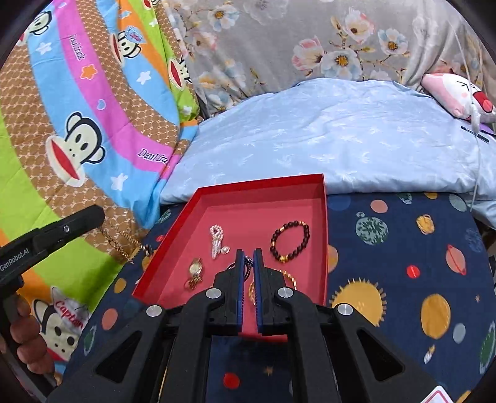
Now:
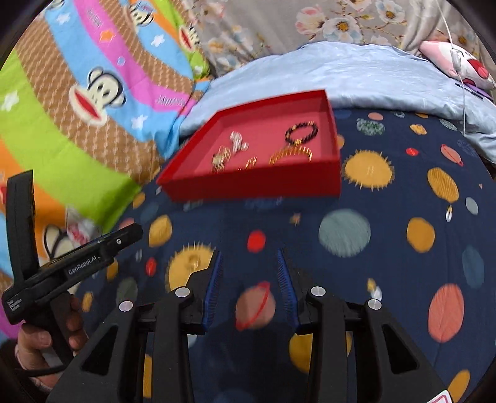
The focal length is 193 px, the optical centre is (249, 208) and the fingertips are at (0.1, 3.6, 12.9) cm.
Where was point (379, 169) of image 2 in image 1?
[370, 305]
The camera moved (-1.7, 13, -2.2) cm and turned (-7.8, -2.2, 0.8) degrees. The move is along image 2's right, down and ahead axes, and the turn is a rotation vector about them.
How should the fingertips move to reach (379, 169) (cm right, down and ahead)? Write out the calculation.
Same point in image 1: (370, 305)
Lens distortion: too large to triangulate
Depth ≈ 19.1 cm
Right of the camera ≈ 15.8 cm
Down from the camera ≈ -4.8 cm
From the fingertips = (right, down, depth) - fingertips = (15.8, -4.8, 19.1) - (0.1, 3.6, 12.9) = (15.7, -8.4, 6.2) cm
Between the fingers? no
